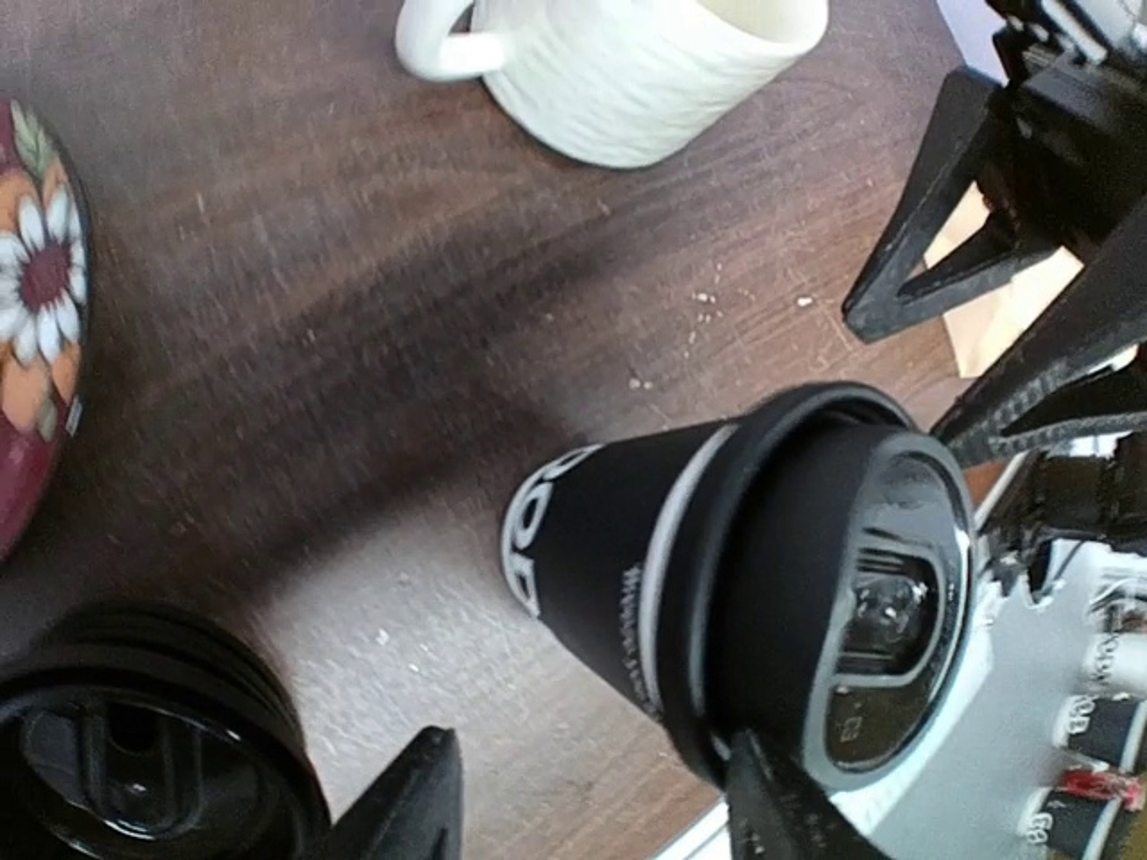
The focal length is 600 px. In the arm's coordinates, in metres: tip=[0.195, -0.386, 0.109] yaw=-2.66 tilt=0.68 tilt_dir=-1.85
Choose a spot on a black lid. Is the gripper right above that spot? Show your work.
Black lid: at (153, 739)
Where the gripper would land: (440, 629)
Error right in the picture ≈ -0.081 m
Error up in the picture ≈ -0.007 m
Picture right, in the arm's axes = (cos(yaw), sin(yaw)) = (cos(-2.66), sin(-2.66)) = (-0.886, -0.463)
Picture up, in the arm's axes = (-sin(yaw), cos(yaw)) = (0.463, -0.886)
Move = error right * picture right + error up * picture up = -0.081 * (-0.886, -0.463) + (-0.007) * (0.463, -0.886) = (0.069, 0.044) m
New position = tip + move = (0.195, -0.386) + (0.069, 0.044) = (0.264, -0.342) m
Distance to move = sqrt(0.069^2 + 0.044^2) = 0.082 m
Lined up (within 0.02 m)? 0.082 >= 0.02, so no
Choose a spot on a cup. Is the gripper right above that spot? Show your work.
Cup: at (615, 81)
Where the gripper would land: (440, 629)
Error right in the picture ≈ 0.032 m
Error up in the picture ≈ 0.166 m
Picture right, in the arm's axes = (cos(yaw), sin(yaw)) = (cos(-2.66), sin(-2.66)) = (-0.886, -0.463)
Picture up, in the arm's axes = (-sin(yaw), cos(yaw)) = (0.463, -0.886)
Move = error right * picture right + error up * picture up = 0.032 * (-0.886, -0.463) + 0.166 * (0.463, -0.886) = (0.049, -0.162) m
New position = tip + move = (0.195, -0.386) + (0.049, -0.162) = (0.244, -0.548) m
Distance to move = sqrt(0.049^2 + (-0.162)^2) = 0.169 m
Lined up (within 0.02 m)? 0.169 >= 0.02, so no
